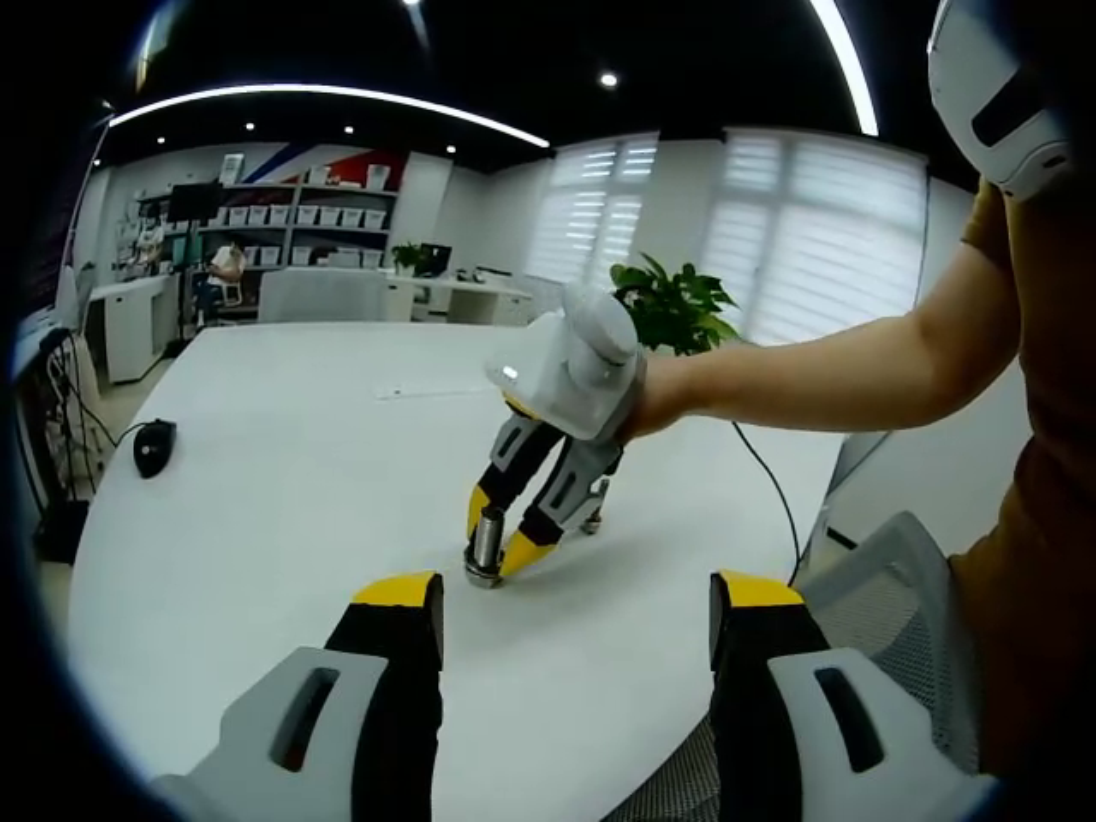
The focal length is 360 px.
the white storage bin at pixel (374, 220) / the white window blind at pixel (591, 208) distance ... 106.2 inches
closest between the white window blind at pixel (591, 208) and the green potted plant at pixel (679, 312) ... the green potted plant
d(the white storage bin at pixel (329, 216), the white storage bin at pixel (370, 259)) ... 32.4 inches
